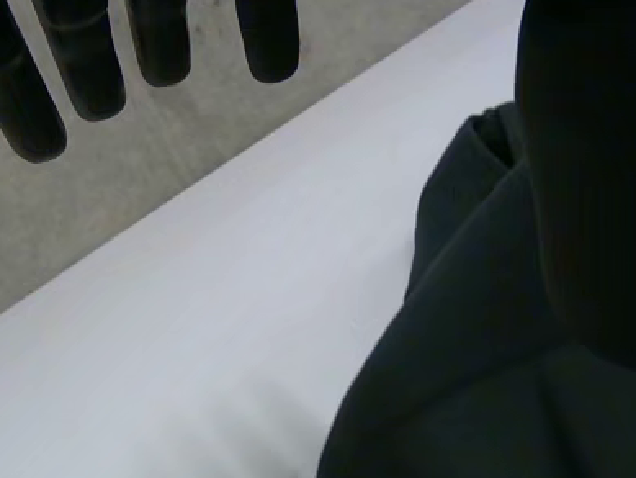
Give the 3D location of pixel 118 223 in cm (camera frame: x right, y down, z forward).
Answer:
(-23.7, -1.9, 75.1)

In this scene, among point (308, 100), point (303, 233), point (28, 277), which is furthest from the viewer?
point (308, 100)

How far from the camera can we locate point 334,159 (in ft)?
2.061

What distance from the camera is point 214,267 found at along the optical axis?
0.536 metres

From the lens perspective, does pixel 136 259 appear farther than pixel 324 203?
Yes

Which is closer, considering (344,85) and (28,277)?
(28,277)

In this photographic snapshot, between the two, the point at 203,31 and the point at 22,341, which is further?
the point at 203,31

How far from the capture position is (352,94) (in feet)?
2.644

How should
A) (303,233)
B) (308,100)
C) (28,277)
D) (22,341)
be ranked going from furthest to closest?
1. (308,100)
2. (28,277)
3. (22,341)
4. (303,233)

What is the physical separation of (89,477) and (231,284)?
180mm

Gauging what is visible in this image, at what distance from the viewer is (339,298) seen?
413mm

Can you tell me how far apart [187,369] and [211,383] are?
33 millimetres

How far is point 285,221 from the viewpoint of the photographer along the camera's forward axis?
21.69 inches

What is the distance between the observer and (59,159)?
27.77 inches

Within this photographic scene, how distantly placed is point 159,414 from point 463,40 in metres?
0.593

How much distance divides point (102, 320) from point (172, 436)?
0.707 feet

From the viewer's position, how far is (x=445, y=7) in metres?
0.927

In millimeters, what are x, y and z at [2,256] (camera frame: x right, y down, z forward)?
(-353, 19, 693)

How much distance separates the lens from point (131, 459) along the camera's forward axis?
0.364m

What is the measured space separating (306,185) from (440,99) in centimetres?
16.1

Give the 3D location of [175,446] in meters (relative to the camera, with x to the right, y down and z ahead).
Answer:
(-0.081, 0.118, 0.357)

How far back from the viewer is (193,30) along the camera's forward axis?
2.474 ft

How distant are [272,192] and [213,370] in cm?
26.1
